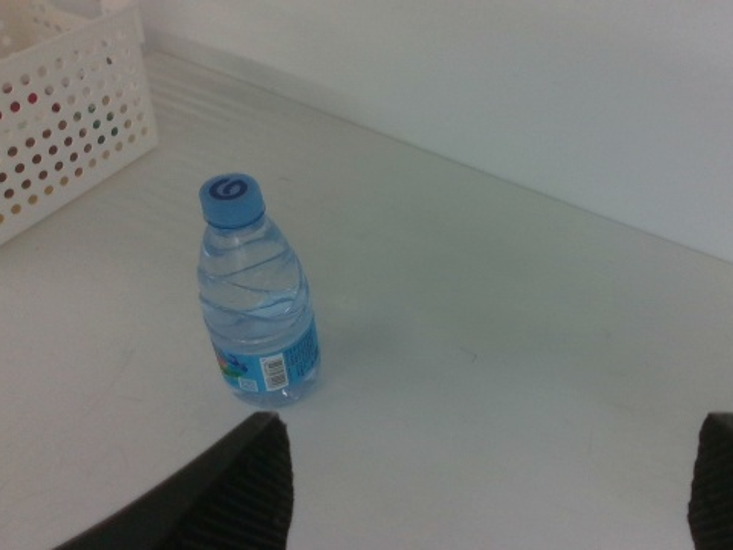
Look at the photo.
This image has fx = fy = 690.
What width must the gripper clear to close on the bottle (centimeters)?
Roughly 6.1 centimeters
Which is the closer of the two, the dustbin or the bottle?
The bottle
